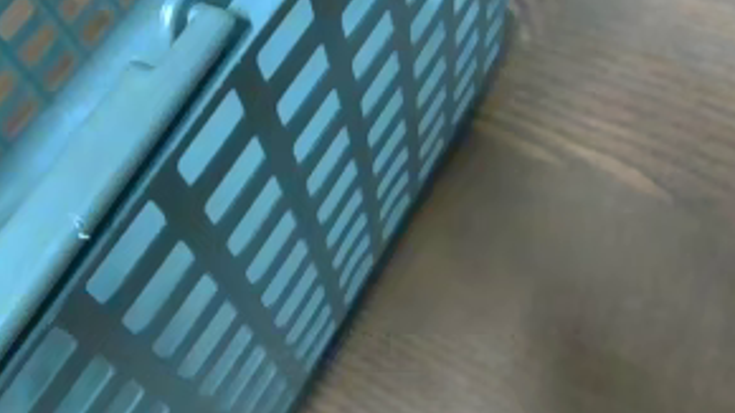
Along the camera's viewing axis, the spot at pixel (637, 74) is 47.3 cm out.
The picture puts the spot at pixel (335, 127) at a depth of 27.7 cm.
The spot at pixel (92, 34) appears at a camera distance of 50.3 cm.
The spot at pixel (272, 315) has a depth from the camera of 29.9 cm.
